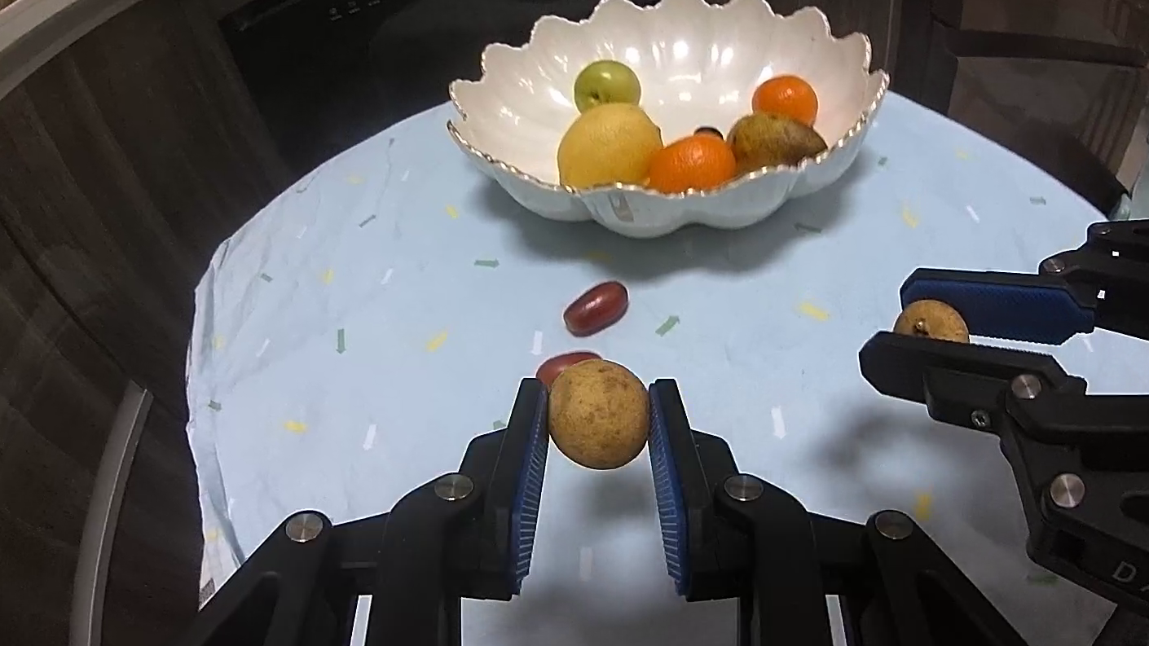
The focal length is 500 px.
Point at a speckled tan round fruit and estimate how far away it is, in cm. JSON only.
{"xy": [596, 398], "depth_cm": 10.8}
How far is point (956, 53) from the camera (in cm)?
48.8
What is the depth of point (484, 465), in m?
0.087
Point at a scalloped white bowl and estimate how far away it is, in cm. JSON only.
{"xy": [700, 57], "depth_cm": 39.0}
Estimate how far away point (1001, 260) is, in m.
0.218
